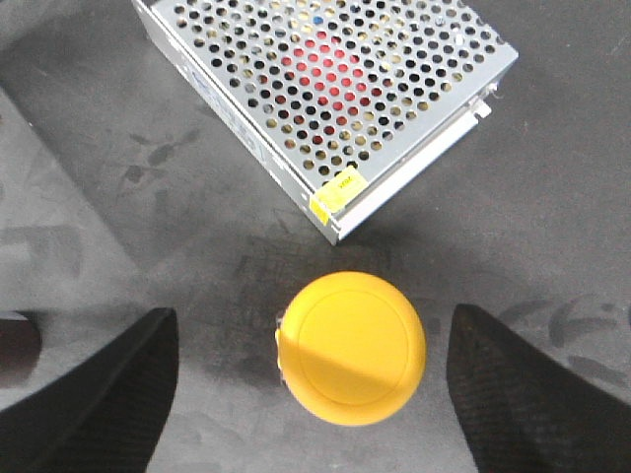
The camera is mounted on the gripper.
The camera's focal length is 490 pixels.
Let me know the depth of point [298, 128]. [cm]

around 19.0 cm

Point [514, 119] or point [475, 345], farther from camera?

point [514, 119]

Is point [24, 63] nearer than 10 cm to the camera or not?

no

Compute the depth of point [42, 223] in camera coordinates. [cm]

around 21.4 cm

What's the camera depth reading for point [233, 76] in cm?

around 19.3 cm

